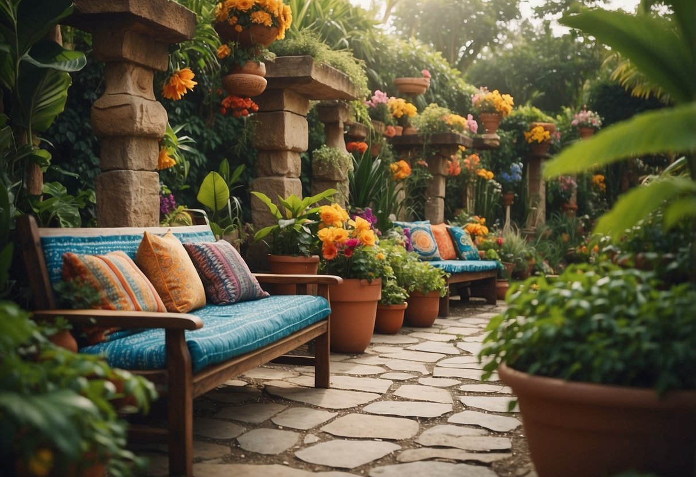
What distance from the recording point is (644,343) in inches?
64.7

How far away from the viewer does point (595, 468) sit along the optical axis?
179cm

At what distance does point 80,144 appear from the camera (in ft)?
14.8

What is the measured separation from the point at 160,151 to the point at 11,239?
58.1 inches

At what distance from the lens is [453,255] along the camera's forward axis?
273 inches

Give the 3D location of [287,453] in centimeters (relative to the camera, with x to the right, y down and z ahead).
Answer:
(-24, 83, 256)

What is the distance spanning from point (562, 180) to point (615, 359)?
929 centimetres

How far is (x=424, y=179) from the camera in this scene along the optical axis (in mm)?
7762

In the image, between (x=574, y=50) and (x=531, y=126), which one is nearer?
(x=531, y=126)

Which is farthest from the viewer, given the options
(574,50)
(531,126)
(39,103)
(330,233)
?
(574,50)

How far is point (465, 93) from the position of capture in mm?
9969

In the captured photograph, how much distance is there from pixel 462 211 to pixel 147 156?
5418 mm

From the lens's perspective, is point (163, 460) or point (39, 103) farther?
point (39, 103)

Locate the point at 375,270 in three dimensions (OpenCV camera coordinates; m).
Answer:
(0.19, 0.22, 4.56)

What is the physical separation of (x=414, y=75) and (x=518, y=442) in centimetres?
665

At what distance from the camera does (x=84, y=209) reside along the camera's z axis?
4.36 metres

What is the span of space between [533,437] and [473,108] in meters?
7.45

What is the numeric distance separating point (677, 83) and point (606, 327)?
0.90 metres

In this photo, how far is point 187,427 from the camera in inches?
86.2

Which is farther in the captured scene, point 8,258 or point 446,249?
point 446,249

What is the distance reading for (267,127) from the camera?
5.01 meters

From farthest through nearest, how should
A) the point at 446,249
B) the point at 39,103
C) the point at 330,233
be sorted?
the point at 446,249 → the point at 330,233 → the point at 39,103

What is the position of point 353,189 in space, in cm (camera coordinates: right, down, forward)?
(5, -46, 623)
